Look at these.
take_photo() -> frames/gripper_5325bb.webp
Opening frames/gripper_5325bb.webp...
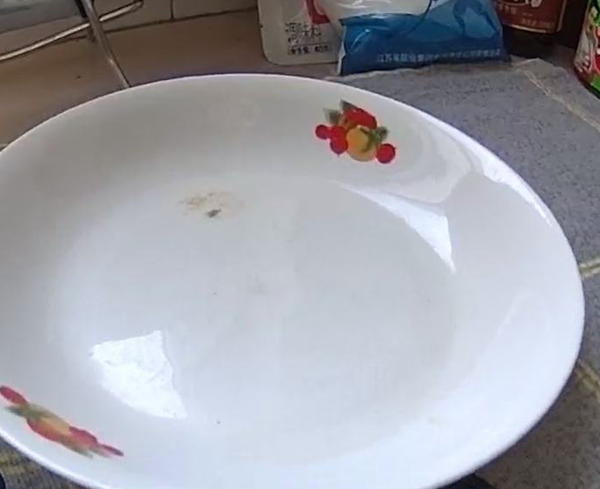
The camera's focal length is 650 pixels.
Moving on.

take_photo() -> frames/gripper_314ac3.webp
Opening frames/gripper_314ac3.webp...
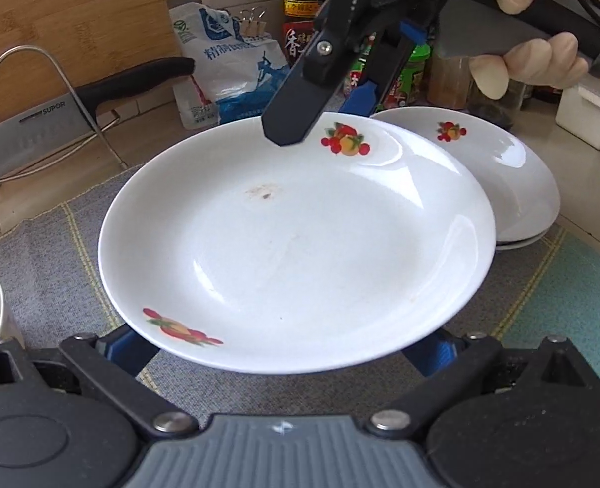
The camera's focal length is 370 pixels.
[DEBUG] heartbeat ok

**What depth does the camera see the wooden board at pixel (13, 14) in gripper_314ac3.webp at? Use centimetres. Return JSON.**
{"result_cm": 21.1}

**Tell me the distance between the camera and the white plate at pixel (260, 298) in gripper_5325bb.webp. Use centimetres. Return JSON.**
{"result_cm": 19.1}

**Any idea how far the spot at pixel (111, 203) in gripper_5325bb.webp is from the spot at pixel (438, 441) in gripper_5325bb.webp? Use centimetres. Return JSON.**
{"result_cm": 13.3}

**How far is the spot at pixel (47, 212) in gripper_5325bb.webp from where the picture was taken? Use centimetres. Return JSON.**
{"result_cm": 19.3}

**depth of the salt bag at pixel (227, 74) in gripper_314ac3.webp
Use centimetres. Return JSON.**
{"result_cm": 36.2}

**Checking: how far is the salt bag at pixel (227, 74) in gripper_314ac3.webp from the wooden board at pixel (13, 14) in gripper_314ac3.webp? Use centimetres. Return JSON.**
{"result_cm": 23.9}

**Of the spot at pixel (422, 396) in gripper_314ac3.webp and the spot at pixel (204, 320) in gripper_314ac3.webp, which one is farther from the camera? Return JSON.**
{"result": "spot at pixel (204, 320) in gripper_314ac3.webp"}

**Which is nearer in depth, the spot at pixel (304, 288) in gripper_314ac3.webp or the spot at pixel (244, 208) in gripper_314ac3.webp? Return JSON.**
{"result": "spot at pixel (304, 288) in gripper_314ac3.webp"}

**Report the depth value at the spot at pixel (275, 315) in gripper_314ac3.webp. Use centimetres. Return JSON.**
{"result_cm": 13.9}

